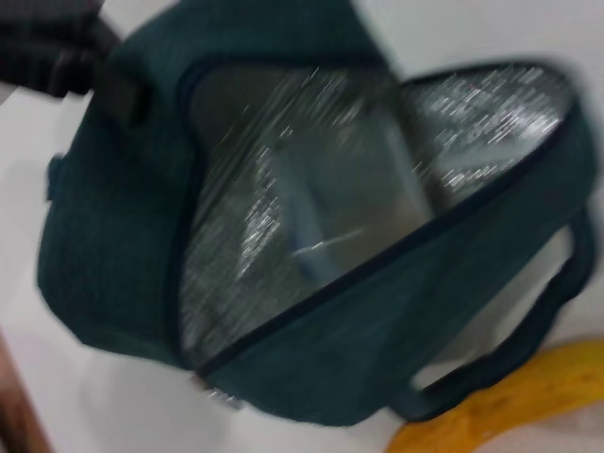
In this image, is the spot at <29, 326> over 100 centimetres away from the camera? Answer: No
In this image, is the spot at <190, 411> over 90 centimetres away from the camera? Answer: No
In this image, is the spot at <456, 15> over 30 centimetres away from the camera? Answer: Yes
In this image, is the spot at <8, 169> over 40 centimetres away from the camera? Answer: Yes
